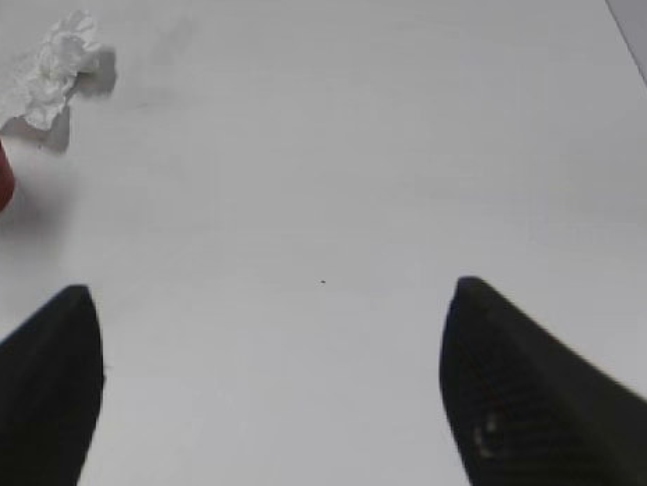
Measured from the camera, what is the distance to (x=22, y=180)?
0.390 m

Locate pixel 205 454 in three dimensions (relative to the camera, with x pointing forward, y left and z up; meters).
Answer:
(0.316, 0.054, -0.096)

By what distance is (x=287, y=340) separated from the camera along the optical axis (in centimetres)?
35.1

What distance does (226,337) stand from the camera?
0.349m

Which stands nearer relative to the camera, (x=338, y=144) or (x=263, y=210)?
(x=263, y=210)

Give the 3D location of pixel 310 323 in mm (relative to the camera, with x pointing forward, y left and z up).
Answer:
(358, 7, -42)

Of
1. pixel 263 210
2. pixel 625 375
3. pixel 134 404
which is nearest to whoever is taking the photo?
pixel 134 404

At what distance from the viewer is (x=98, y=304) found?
13.84 inches

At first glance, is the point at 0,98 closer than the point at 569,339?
No

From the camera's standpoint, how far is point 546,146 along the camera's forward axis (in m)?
0.447

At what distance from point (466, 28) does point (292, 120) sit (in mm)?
167

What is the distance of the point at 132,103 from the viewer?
17.10 inches

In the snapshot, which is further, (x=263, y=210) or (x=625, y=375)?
(x=263, y=210)

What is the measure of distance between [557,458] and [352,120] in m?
0.375

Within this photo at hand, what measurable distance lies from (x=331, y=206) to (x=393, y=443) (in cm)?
13.9

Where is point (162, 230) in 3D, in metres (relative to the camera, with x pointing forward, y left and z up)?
(0.381, 0.091, 0.007)

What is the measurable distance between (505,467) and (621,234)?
0.346m

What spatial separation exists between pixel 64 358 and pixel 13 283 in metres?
0.282

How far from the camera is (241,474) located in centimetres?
31.3

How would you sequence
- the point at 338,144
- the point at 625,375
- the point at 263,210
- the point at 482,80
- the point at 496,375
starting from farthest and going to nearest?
1. the point at 482,80
2. the point at 338,144
3. the point at 263,210
4. the point at 625,375
5. the point at 496,375

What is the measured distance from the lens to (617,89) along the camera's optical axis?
0.485 meters

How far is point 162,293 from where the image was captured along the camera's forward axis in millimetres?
359

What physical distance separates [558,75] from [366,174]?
17.3cm
